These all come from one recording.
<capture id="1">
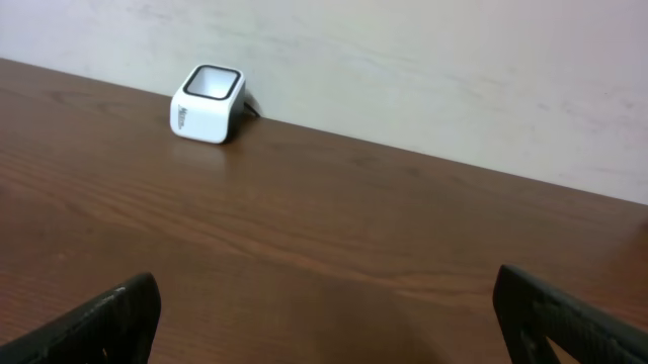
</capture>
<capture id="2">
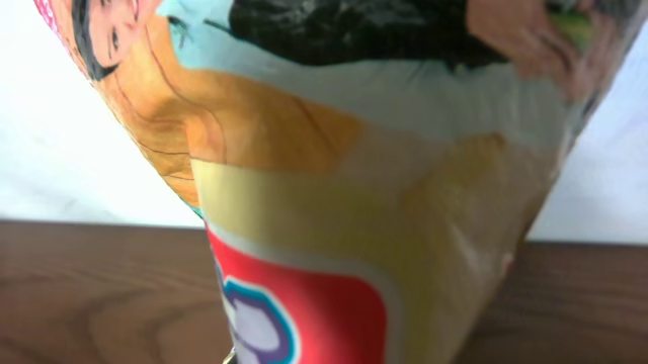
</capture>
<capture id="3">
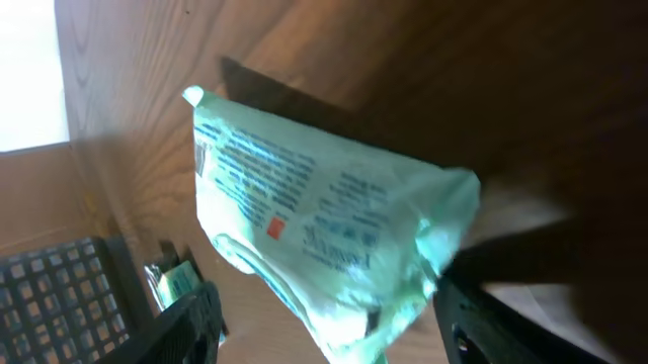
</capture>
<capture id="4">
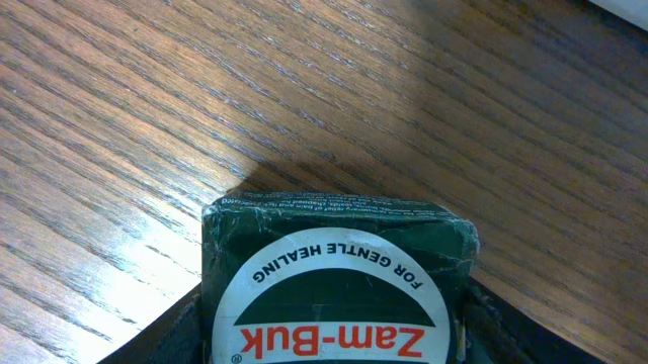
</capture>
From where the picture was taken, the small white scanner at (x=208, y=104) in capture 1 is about 47.9 cm away.
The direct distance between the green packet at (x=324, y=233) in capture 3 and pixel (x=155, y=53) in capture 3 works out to 19.5 cm.
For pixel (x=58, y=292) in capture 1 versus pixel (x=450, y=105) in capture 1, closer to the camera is pixel (x=58, y=292) in capture 1.
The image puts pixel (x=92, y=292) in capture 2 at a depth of 33.4 cm.
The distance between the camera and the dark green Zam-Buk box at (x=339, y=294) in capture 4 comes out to 6.9 cm.
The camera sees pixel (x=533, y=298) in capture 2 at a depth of 23.1 cm.
